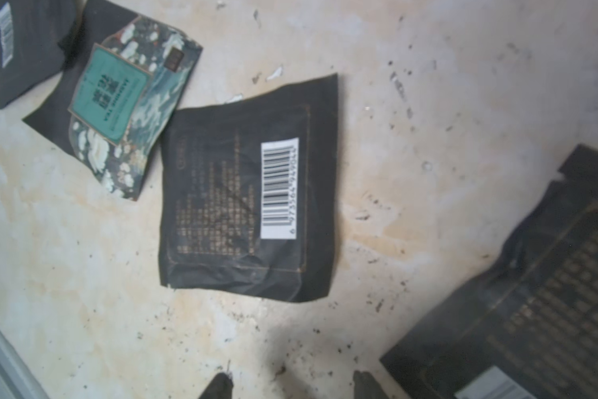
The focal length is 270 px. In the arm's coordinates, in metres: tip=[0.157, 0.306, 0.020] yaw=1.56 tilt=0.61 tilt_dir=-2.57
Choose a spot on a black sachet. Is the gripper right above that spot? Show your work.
Black sachet: at (559, 302)
Going straight down, the gripper lands at: (303, 367)
Error right in the picture ≈ 0.077 m
Error up in the picture ≈ 0.031 m
Picture right, in the arm's axes = (cos(yaw), sin(yaw)) = (cos(1.56), sin(1.56)) = (0.011, 1.000)
Picture up, in the arm's axes = (-sin(yaw), cos(yaw)) = (-1.000, 0.011)
Move = error right × picture right + error up × picture up = 0.077 × (0.011, 1.000) + 0.031 × (-1.000, 0.011) = (-0.030, 0.077) m
New position = tip + move = (0.157, 0.306) + (-0.030, 0.077) = (0.127, 0.383) m
Length of the move = √((-0.030)² + 0.077²) = 0.083 m
Lined up (within 0.02 m)? 0.083 ≥ 0.02, so no
